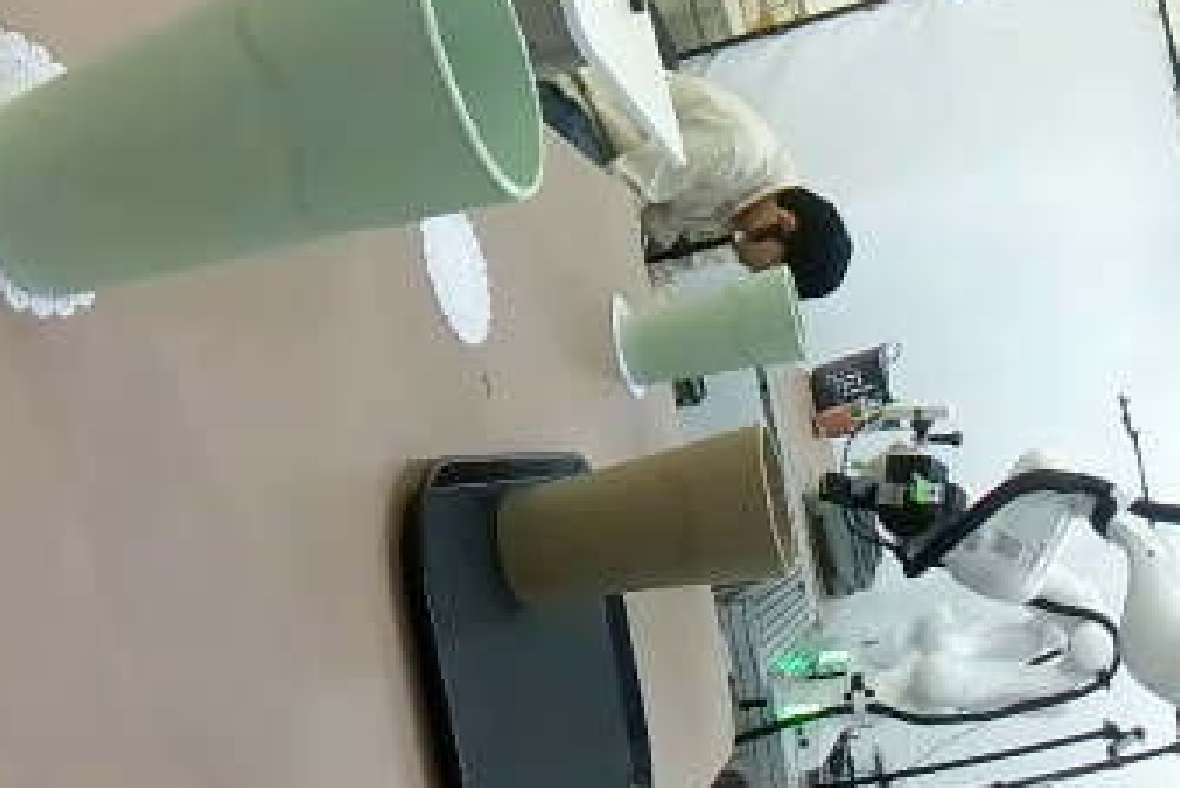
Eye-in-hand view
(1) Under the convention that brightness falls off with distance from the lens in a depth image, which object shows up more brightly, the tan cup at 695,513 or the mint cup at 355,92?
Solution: the mint cup
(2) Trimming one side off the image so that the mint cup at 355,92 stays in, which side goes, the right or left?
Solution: right
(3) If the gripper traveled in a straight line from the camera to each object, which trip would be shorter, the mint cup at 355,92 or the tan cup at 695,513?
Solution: the mint cup
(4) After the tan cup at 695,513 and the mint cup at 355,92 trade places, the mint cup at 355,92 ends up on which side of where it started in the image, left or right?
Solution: right
